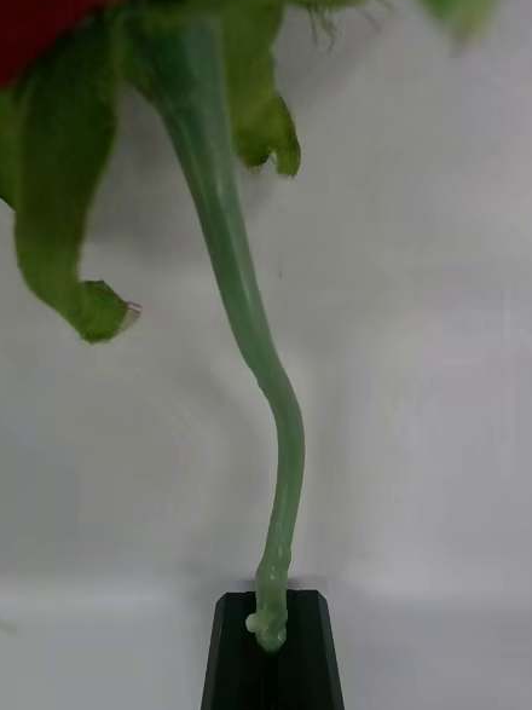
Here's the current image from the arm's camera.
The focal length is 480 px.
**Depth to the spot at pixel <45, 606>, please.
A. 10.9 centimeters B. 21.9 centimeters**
A

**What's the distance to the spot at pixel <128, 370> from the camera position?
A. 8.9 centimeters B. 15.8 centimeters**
A

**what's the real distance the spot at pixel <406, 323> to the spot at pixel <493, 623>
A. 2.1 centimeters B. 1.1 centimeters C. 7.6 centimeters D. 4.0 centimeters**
C

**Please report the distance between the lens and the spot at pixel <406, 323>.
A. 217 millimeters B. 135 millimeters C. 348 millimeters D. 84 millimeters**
D

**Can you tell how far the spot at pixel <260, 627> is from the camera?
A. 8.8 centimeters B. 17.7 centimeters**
A

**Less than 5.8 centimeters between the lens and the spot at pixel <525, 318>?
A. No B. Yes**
A

